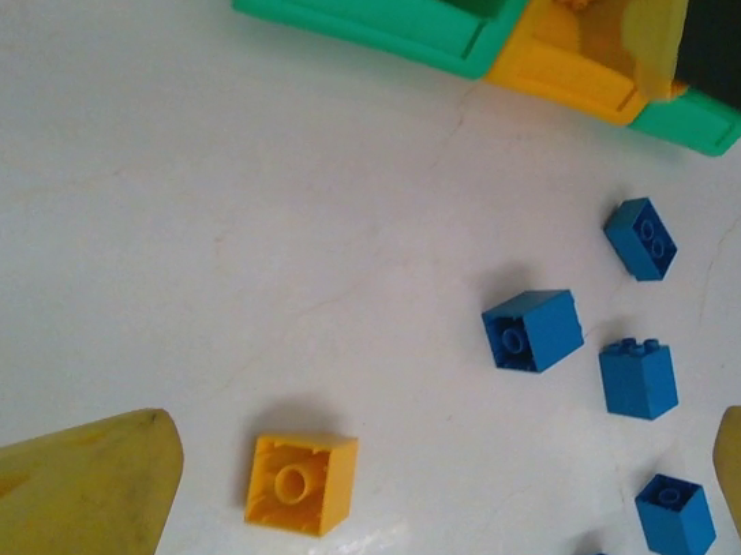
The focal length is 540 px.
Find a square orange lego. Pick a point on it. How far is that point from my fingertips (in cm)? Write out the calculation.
Where the fingertips would meet: pixel (446, 436), depth ≈ 9.4 cm
Square orange lego: pixel (302, 483), depth ≈ 20.1 cm
Ahead = object depth - fingertip depth = 20.1 - 9.4 = 10.7 cm
Right of the fingertips ≈ -5.3 cm
Down from the fingertips ≈ 5.8 cm
Distance = √(ahead² + right² + down²) = √(10.7² + (-5.3)² + 5.8²) = 13.3 cm
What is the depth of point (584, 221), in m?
0.348
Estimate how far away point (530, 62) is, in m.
0.268
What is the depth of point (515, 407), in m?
0.295
